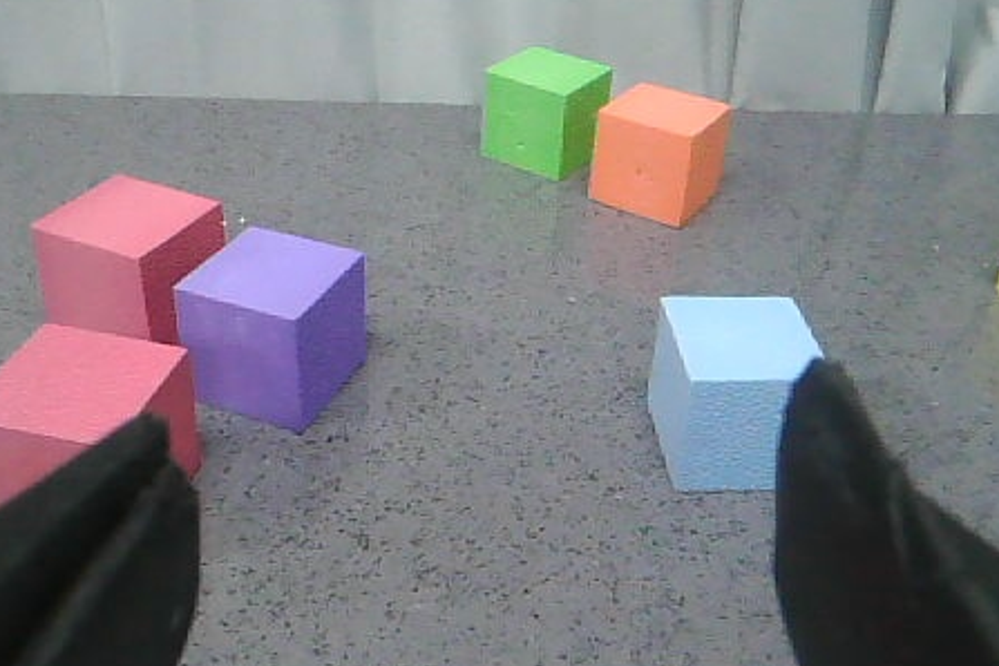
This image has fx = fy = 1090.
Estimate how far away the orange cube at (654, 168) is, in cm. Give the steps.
True size ≈ 8.0 cm
Endpoints: (645, 216), (671, 89)
Apparent size = √((671 − 645)² + (216 − 89)²) = 130 px
Depth = focal length × true size / apparent size = 1090 × 8.0 / 130 = 67.1 cm
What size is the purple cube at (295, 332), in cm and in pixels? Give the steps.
True size ≈ 8.9 cm
Endpoints: (177, 305), (365, 349)
Apparent size = √((365 − 177)² + (349 − 305)²) = 193 px
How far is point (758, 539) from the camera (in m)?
0.44
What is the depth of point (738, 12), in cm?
77.6
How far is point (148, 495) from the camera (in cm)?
9.7
